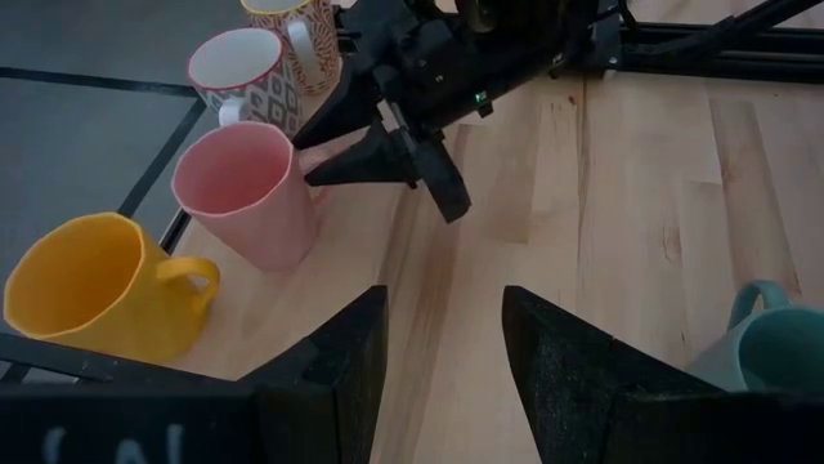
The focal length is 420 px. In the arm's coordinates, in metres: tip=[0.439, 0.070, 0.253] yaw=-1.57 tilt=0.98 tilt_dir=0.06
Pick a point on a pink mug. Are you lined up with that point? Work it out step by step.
Pink mug: pixel (238, 184)
Spot straight below the gripper: (462, 460)
Gap right in the picture ≈ -0.170 m
Gap up in the picture ≈ 0.188 m
Picture right, in the arm's axes = (cos(yaw), sin(yaw)) = (cos(-1.57), sin(-1.57)) = (0.001, -1.000)
Picture up, in the arm's axes = (-sin(yaw), cos(yaw)) = (1.000, 0.001)
Move = gap right × picture right + gap up × picture up = -0.170 × (0.001, -1.000) + 0.188 × (1.000, 0.001) = (0.188, 0.170) m
Goal = tip + move = (0.439, 0.070) + (0.188, 0.170) = (0.627, 0.240) m
Length of the move = √(0.188² + 0.170²) = 0.253 m
Lined up (within 0.02 m)? 0.253 ≥ 0.02, so no
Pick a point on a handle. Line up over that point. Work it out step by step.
Handle: pixel (175, 268)
Spot straight below the gripper: (462, 460)
Gap right in the picture ≈ -0.182 m
Gap up in the picture ≈ 0.097 m
Picture right, in the arm's axes = (cos(yaw), sin(yaw)) = (cos(-1.57), sin(-1.57)) = (0.001, -1.000)
Picture up, in the arm's axes = (-sin(yaw), cos(yaw)) = (1.000, 0.001)
Move = gap right × picture right + gap up × picture up = -0.182 × (0.001, -1.000) + 0.097 × (1.000, 0.001) = (0.097, 0.182) m
Goal = tip + move = (0.439, 0.070) + (0.097, 0.182) = (0.536, 0.252) m
Length of the move = √(0.097² + 0.182²) = 0.206 m
Lined up before moving (within 0.02 m)? 0.206 ≥ 0.02, so no
